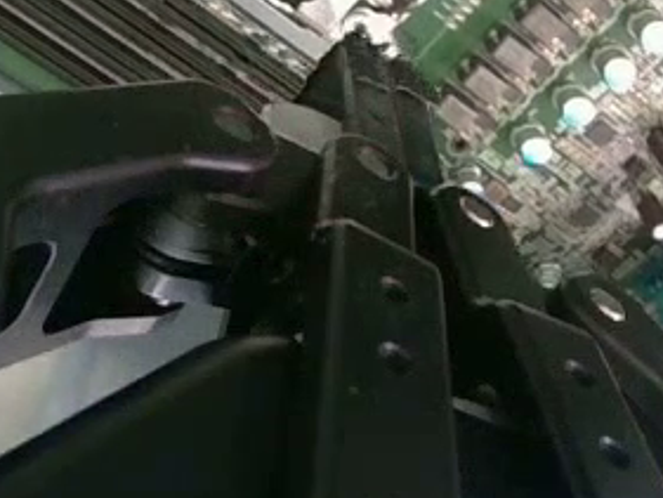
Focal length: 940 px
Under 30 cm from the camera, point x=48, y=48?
yes

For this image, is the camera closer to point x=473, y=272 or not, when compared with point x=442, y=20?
yes

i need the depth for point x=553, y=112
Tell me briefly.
Roughly 24.3 cm.

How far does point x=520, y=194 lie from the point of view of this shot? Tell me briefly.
Maybe 25.8 cm.

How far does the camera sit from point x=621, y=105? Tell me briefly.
Somewhere near 24.2 cm.

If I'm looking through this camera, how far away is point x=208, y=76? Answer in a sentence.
The camera is 23.2 cm from point x=208, y=76.

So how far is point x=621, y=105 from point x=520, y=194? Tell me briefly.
roughly 3.6 cm

